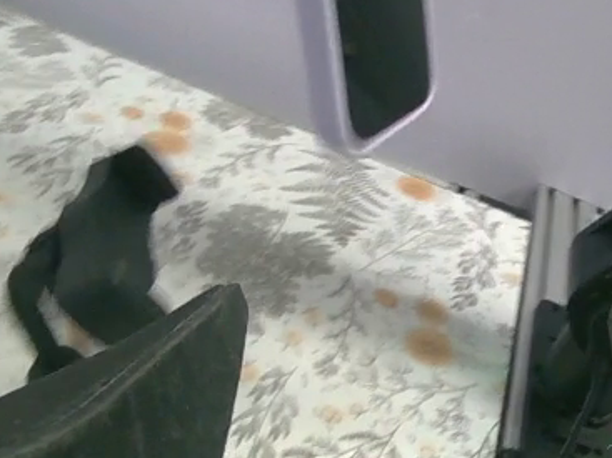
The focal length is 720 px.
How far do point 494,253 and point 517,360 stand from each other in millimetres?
136

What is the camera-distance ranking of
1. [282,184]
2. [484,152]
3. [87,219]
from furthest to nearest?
[484,152], [282,184], [87,219]

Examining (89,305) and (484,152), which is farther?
(484,152)

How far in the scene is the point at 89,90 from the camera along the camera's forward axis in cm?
71.6

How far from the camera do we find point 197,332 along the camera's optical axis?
12.6cm

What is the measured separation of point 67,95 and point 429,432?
0.451 metres

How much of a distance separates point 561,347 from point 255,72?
46.3 centimetres

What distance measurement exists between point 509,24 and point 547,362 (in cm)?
36.5

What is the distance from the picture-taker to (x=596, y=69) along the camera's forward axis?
0.697 meters

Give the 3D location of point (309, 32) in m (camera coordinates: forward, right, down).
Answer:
(0.218, 0.002, -0.059)

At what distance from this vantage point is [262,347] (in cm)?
51.1

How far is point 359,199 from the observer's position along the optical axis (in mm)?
680

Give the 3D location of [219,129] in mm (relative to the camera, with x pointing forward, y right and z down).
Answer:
(717, -80, -97)

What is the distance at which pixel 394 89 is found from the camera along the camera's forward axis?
24.9cm

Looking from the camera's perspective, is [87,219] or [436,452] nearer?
[87,219]

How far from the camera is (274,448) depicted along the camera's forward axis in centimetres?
44.9

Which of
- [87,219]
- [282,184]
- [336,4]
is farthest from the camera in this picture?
[282,184]

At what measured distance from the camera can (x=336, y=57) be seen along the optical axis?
0.718ft

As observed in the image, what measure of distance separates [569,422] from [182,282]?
29.6cm

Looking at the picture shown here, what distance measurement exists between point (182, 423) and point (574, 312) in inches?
15.17

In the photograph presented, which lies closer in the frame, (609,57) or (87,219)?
(87,219)

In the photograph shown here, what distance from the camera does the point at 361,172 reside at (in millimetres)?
716

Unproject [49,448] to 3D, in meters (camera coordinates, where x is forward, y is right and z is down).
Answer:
(0.082, -0.026, 0.023)
